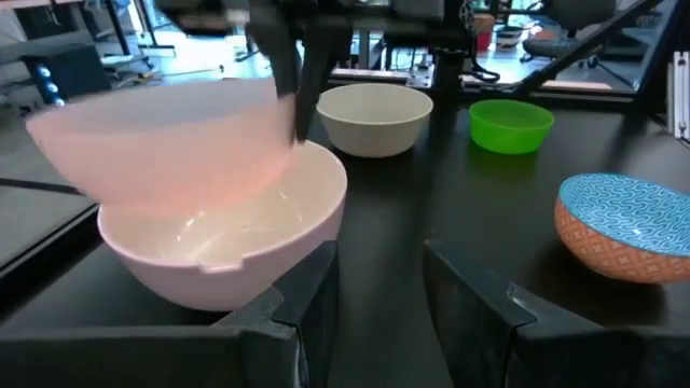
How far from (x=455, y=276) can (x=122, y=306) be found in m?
0.313

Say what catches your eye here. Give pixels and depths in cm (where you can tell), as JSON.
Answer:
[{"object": "translucent pink bowl", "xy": [163, 129]}, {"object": "white bowl", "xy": [217, 253], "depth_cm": 31.2}]

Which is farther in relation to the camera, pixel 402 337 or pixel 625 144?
pixel 625 144

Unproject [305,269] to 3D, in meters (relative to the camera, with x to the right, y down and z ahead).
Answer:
(-0.010, 0.018, 0.083)

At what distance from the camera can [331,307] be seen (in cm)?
8.7

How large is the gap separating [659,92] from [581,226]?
0.532 m

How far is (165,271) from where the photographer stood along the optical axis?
20.9 centimetres

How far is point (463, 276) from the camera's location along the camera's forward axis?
78 mm

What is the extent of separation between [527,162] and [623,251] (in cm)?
26.9

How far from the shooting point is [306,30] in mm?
235

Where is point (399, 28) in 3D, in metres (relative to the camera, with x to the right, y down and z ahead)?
(0.034, -0.113, 0.235)

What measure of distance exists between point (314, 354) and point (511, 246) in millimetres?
330

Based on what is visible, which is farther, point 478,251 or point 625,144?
point 625,144

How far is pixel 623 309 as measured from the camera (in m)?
0.282

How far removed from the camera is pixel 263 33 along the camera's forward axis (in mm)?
233

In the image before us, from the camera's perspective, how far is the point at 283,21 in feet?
0.757

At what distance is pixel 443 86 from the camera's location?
690mm

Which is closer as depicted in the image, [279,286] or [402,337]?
[279,286]
